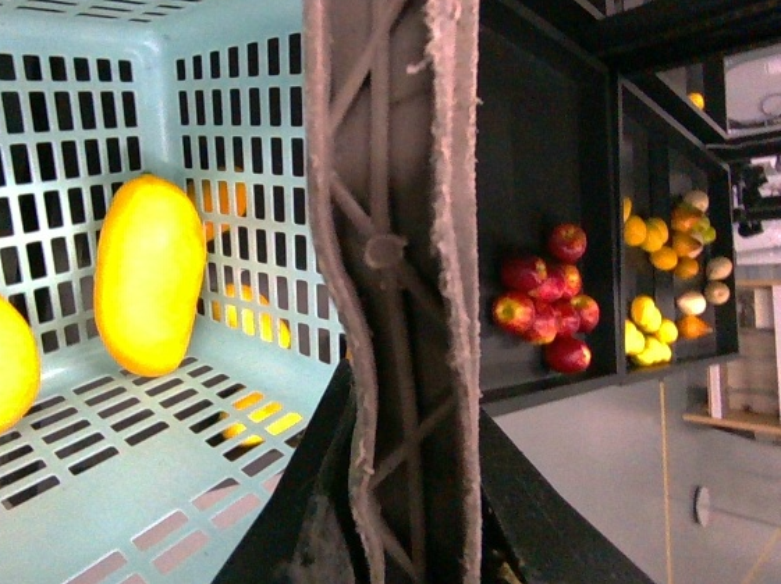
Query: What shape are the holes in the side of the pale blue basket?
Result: Rectangular
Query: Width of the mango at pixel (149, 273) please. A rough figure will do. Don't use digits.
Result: six centimetres
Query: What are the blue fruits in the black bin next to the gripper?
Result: They're red, and look like apples.
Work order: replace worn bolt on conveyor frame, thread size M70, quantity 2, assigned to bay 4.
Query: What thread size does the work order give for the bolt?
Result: The work order gives a thread size of M70.
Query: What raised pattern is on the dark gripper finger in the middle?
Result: Crossing ribs with a round boss
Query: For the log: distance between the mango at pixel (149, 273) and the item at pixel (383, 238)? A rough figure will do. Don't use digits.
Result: twenty-five centimetres
